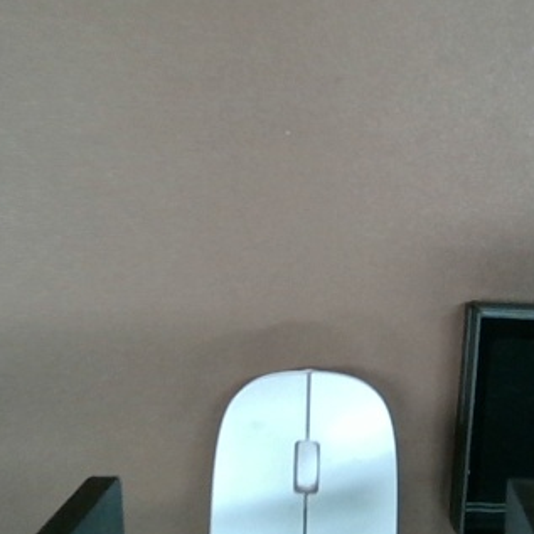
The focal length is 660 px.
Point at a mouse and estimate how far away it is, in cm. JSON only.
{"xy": [304, 472], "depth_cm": 19.3}
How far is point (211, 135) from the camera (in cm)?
20.6
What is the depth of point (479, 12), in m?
0.209
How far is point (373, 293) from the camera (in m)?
0.213
